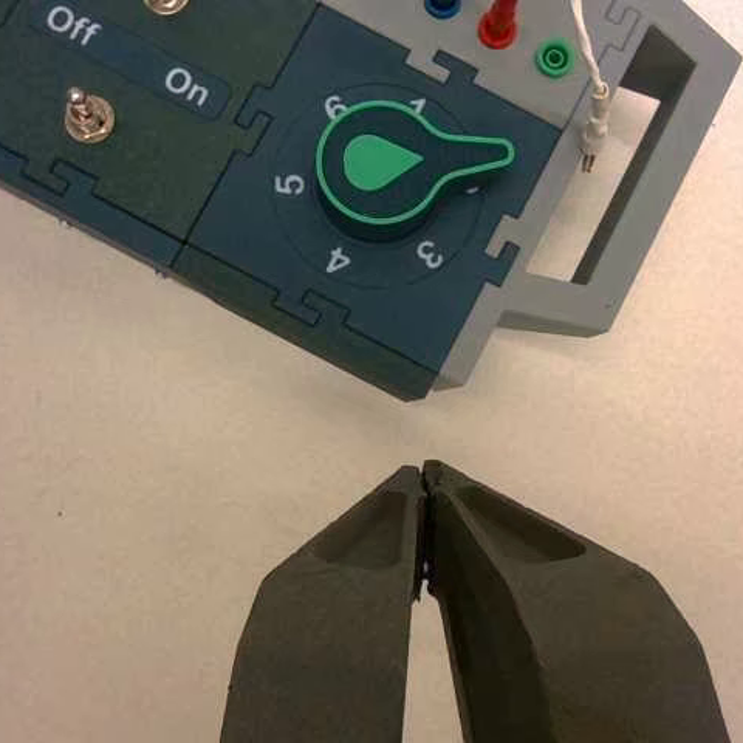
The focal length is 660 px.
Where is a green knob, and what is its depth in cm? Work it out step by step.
Pixel: (392, 169)
Edges: (368, 100), (437, 203)
Size in the image = sqrt((437 - 368)**2 + (203 - 100)**2) = 124 px
Actual size ~ 4.0 cm
Depth = focal length * actual size / size in the image = 660 * 4.0 / 124 = 21.3 cm
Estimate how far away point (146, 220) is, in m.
0.229
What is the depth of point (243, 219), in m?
0.230
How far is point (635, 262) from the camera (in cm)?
23.5
